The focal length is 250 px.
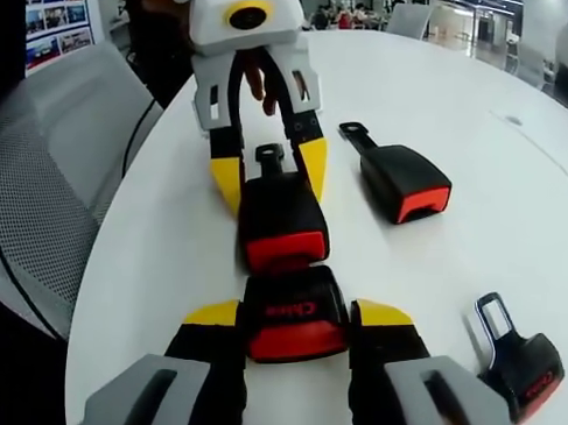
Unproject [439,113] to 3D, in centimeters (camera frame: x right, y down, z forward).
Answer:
(23.6, -14.7, 29.8)

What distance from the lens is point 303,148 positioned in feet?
0.580

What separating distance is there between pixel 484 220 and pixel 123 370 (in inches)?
11.46

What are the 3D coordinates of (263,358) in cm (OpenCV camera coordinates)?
(-1.0, 6.9, 10.1)

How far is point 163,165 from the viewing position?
270 mm

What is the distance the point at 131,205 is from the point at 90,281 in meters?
0.095

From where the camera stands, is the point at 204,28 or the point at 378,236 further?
the point at 378,236

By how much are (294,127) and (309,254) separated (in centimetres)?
9.3

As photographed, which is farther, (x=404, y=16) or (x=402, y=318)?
(x=404, y=16)

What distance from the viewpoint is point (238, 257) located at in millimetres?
168

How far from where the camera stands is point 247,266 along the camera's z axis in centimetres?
16.0

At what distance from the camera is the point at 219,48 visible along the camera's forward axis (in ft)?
0.449

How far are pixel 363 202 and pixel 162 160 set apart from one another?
0.795 feet

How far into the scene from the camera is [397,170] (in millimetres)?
167

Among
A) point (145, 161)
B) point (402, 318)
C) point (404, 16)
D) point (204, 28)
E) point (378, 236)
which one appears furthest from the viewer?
point (404, 16)

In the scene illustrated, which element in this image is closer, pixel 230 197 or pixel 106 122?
pixel 230 197

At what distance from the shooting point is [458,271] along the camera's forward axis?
133 mm

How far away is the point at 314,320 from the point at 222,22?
0.167 meters

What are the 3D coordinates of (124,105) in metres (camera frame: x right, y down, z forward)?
(-0.292, -0.189, 0.347)

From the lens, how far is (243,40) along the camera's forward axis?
0.130 m

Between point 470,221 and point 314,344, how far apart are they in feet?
0.518

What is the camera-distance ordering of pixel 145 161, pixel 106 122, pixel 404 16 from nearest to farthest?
pixel 145 161 → pixel 106 122 → pixel 404 16

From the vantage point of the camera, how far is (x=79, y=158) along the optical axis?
0.933 feet
